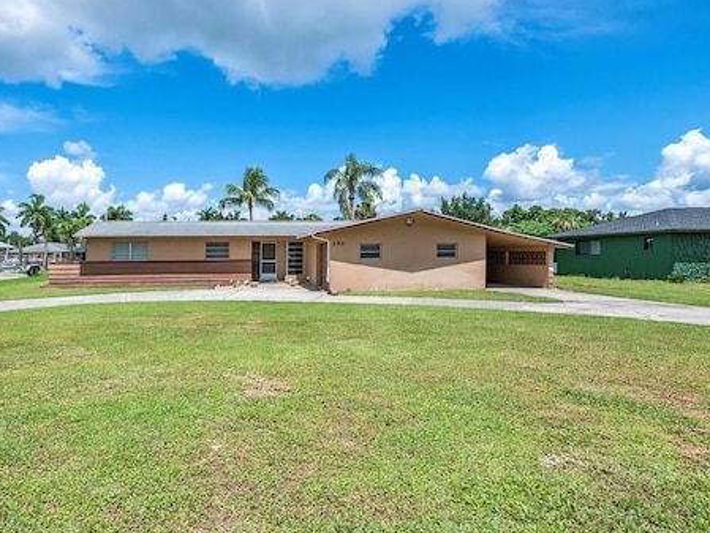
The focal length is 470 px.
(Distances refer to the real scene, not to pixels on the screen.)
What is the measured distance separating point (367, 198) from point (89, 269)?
20622 millimetres

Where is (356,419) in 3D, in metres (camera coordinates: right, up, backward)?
(-0.01, -1.45, -4.48)

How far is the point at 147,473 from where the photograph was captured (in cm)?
324

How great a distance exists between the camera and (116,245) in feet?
68.9

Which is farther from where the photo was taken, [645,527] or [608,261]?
[608,261]

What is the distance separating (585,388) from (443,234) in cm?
1410

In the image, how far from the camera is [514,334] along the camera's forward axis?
9.22 metres

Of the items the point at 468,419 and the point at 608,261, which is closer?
the point at 468,419

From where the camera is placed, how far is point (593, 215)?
178ft

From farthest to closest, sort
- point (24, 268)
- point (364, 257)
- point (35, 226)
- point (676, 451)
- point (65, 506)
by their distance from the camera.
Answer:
1. point (35, 226)
2. point (24, 268)
3. point (364, 257)
4. point (676, 451)
5. point (65, 506)

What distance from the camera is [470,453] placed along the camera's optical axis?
3.86m

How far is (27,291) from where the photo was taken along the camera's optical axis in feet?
53.4

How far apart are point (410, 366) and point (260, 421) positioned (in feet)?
9.07

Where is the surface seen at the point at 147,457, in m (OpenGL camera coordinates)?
(-1.61, -1.48, -3.48)

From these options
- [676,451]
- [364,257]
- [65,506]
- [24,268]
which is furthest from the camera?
[24,268]

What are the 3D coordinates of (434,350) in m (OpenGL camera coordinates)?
(1.21, -1.32, -7.60)

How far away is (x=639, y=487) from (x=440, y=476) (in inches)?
53.9

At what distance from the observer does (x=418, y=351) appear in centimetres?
746

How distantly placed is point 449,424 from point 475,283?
15.9 m

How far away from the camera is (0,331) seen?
8.42 meters

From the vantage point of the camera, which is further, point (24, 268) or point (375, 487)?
point (24, 268)

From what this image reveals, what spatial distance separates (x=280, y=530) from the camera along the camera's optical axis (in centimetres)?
273

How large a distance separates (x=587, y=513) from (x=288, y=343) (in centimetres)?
533
